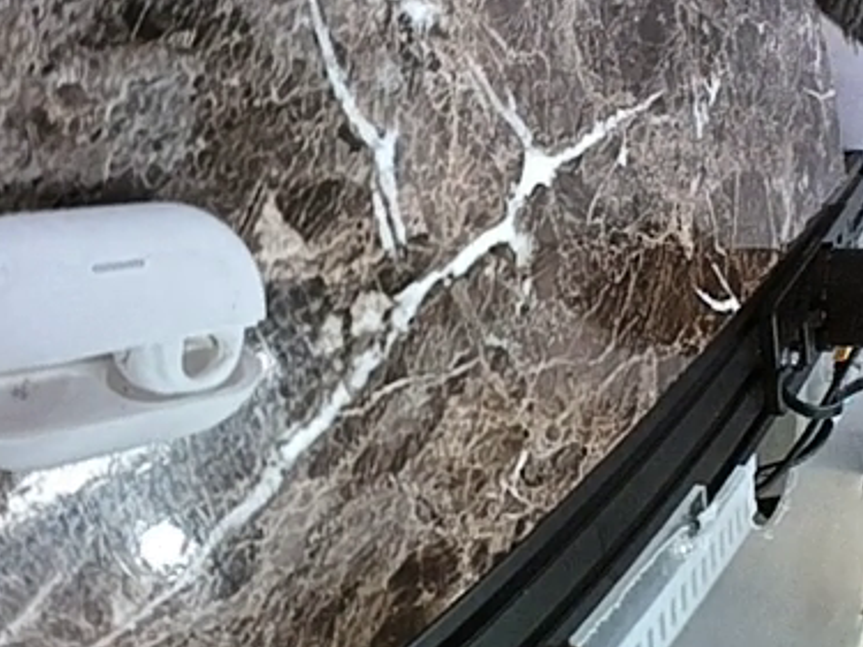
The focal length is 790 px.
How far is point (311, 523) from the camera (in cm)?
18.9
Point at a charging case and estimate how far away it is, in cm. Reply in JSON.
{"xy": [42, 311], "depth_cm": 12.2}
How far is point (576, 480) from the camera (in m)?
0.266
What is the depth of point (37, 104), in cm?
14.4
